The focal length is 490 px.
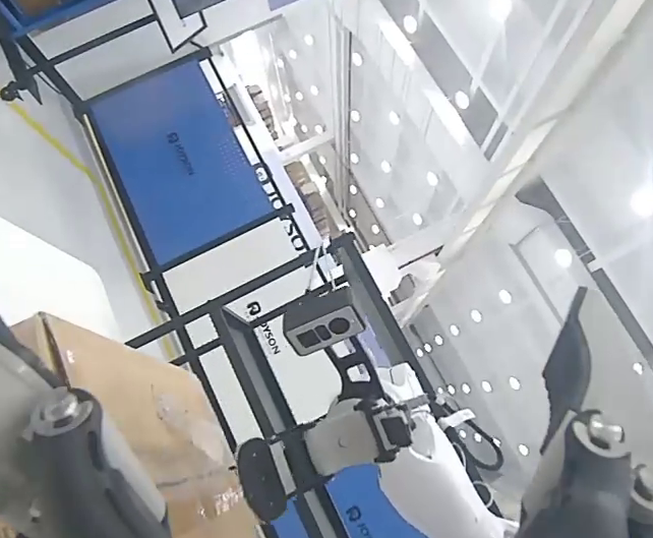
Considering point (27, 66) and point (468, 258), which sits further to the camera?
point (468, 258)

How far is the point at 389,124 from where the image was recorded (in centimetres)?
576.5

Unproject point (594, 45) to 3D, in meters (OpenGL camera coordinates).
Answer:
(2.683, 2.244, -4.723)

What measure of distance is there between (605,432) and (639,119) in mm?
6106

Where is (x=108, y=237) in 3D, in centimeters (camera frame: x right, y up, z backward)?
(-137.5, 19.9, -308.5)

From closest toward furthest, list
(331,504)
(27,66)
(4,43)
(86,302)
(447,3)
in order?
(86,302)
(331,504)
(4,43)
(27,66)
(447,3)

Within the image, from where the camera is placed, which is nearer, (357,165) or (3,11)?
(3,11)

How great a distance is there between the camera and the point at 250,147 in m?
3.637

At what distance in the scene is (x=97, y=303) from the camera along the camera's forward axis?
0.834 meters

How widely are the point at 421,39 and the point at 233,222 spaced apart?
330.9 centimetres

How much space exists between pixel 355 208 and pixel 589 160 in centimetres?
275.7

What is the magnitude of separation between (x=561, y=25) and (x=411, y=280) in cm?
318.0

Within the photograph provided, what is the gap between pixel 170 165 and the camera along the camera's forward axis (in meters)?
3.576

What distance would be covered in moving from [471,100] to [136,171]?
3717mm

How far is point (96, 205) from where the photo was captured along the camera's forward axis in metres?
3.129

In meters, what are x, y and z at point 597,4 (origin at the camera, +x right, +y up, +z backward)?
(2.652, 2.592, -4.595)

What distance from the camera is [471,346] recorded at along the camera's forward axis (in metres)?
6.193

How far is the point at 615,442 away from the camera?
7.8 cm

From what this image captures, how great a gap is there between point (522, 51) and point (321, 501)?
17.302 ft

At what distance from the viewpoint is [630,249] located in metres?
5.249

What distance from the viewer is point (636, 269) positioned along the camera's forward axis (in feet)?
17.236

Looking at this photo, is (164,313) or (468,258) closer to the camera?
(164,313)

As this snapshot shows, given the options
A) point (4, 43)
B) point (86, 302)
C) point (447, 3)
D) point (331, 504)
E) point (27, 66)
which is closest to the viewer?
point (86, 302)
